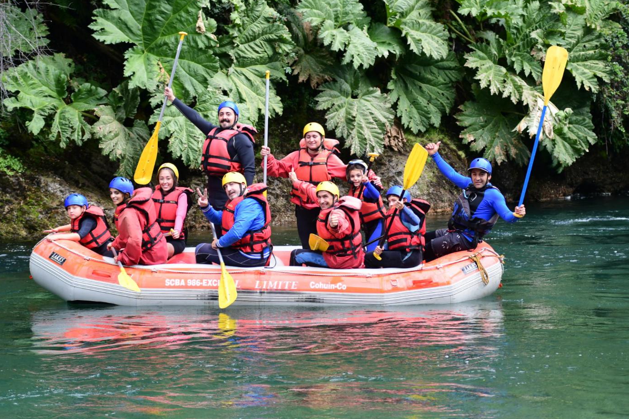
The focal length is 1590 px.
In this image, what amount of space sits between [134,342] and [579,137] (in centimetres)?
1470

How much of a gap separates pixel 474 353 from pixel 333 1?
13.0 meters

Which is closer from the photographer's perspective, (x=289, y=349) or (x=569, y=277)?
(x=289, y=349)

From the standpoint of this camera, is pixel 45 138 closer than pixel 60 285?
No

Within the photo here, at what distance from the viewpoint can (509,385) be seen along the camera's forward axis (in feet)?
30.5

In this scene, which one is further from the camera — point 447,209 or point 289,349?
point 447,209

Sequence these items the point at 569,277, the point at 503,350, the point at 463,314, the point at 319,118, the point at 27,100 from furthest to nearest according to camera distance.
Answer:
the point at 319,118 > the point at 27,100 > the point at 569,277 > the point at 463,314 > the point at 503,350

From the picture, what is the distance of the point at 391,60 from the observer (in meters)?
25.1

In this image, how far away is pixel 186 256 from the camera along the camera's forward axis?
15.4 meters

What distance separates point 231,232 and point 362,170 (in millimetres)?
1474

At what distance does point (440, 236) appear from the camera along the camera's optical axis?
15.3m

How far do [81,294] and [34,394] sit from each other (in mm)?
4732

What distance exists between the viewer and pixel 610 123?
2854 centimetres

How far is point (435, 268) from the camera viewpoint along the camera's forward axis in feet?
46.0

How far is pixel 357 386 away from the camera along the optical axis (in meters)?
9.28

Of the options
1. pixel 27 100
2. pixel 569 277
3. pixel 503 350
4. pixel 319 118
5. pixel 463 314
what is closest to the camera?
pixel 503 350

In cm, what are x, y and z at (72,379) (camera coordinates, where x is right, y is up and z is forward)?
(-147, -103, 967)

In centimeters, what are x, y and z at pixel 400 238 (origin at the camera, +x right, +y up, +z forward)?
(76, -25, 1404)

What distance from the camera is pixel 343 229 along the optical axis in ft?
44.1

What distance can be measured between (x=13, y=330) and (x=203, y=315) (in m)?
1.76

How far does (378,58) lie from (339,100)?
6.55ft

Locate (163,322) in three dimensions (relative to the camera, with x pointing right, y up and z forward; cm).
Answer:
(-120, -90, 1270)

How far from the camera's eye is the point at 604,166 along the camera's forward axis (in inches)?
1190
